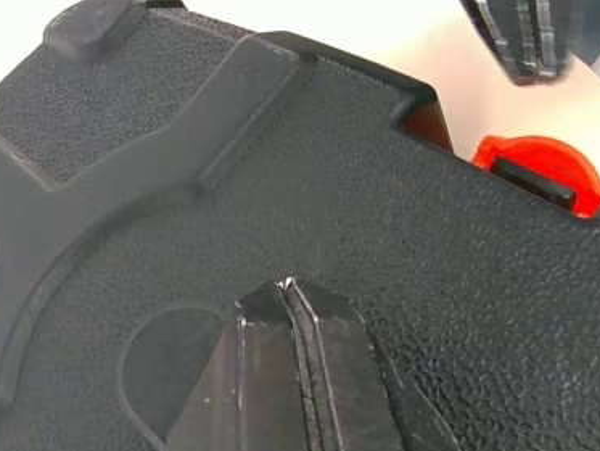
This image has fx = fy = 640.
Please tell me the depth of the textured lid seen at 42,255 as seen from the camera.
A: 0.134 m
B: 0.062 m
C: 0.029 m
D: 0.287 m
A
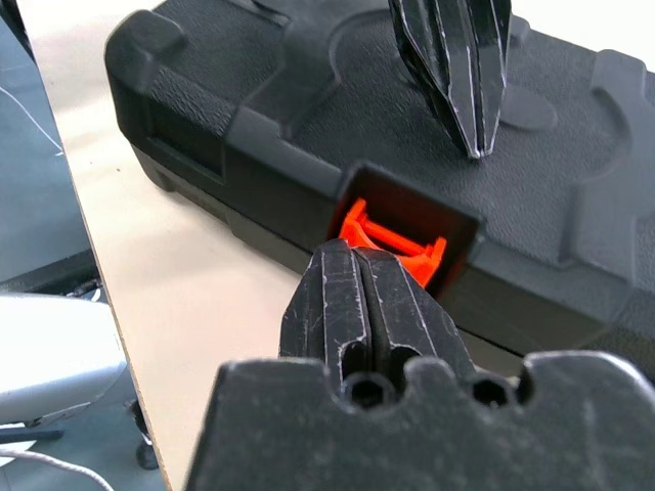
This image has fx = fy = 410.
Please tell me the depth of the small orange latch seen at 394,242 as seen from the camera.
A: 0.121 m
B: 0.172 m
A
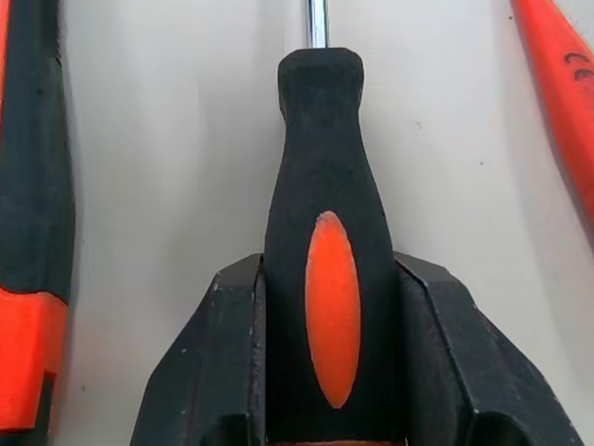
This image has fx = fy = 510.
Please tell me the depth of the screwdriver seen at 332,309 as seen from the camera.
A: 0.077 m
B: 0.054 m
A
